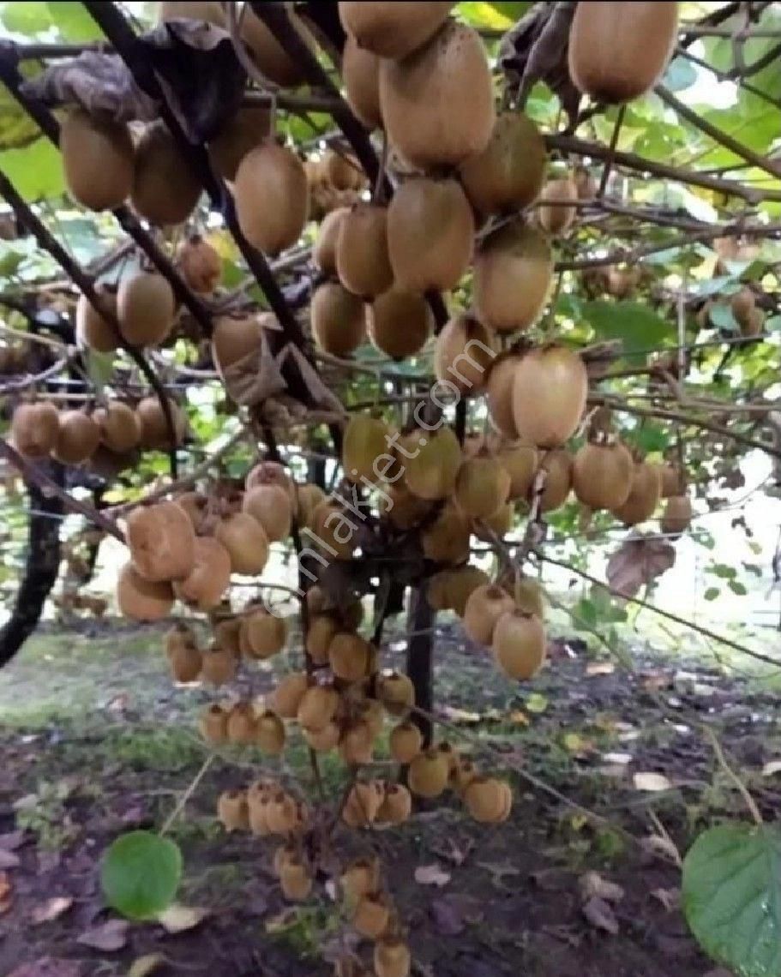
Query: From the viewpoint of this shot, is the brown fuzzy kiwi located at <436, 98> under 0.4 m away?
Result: No
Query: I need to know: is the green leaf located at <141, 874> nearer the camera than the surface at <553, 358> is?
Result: No
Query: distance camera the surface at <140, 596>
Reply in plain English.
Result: About 1.070 m.
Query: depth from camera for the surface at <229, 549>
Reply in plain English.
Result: The depth is 1.104 m.
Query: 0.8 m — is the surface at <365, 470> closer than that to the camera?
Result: No
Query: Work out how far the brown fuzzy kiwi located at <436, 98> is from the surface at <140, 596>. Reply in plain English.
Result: It comes to 0.404 m.
